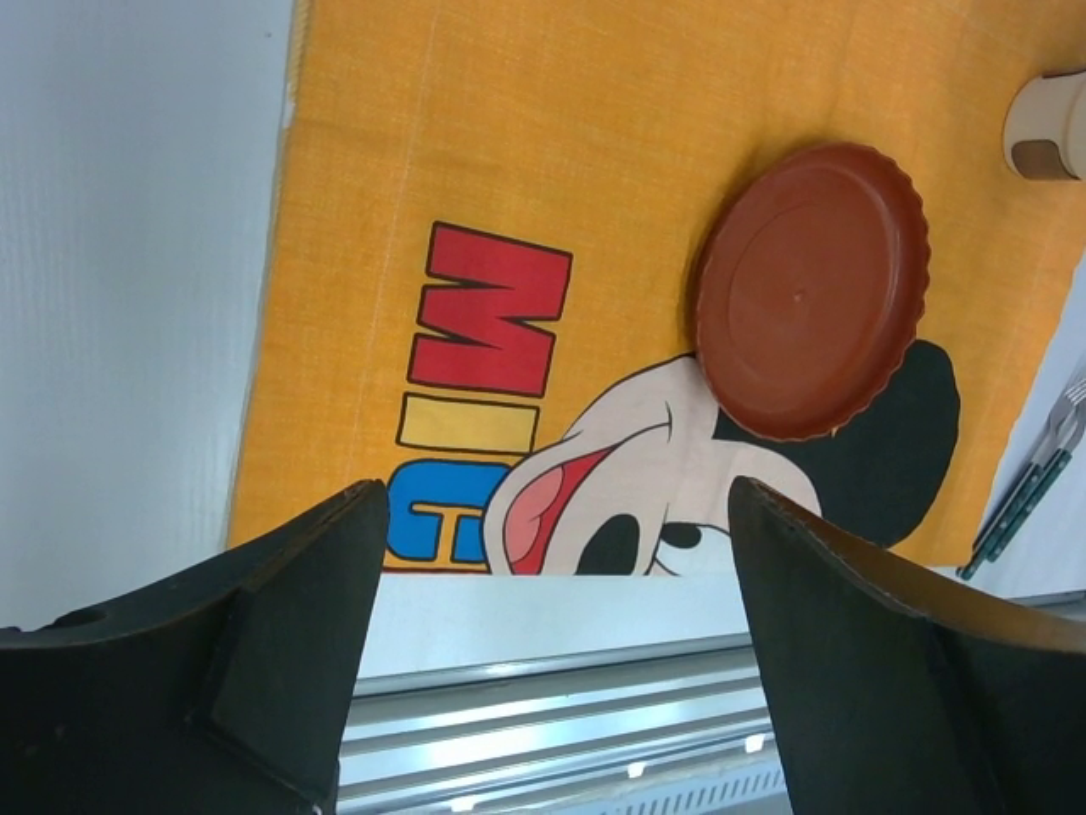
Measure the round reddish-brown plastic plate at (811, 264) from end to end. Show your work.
True size ≈ 17.2 cm
Endpoints: (805, 437), (819, 147)
Size in the image = √((819 - 805)² + (437 - 147)²) = 290 px
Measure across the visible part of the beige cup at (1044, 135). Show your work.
True size ≈ 6.2 cm
Endpoints: (1044, 77), (1044, 179)
Size in the image = 179 - 77 = 102 px
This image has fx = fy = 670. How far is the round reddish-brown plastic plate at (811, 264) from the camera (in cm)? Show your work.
Depth = focal length · true size / size in the image = 670 · 17.2 / 290 = 39.7 cm
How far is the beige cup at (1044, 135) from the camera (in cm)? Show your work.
Depth = focal length · true size / size in the image = 670 · 6.2 / 102 = 40.7 cm
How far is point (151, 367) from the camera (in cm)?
27.1
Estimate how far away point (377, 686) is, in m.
0.363
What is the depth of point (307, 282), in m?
0.285
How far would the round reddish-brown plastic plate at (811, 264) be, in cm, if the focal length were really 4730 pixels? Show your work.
Depth = focal length · true size / size in the image = 4730 · 17.2 / 290 = 280.5 cm
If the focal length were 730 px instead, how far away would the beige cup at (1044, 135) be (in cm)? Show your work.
Depth = focal length · true size / size in the image = 730 · 6.2 / 102 = 44.4 cm
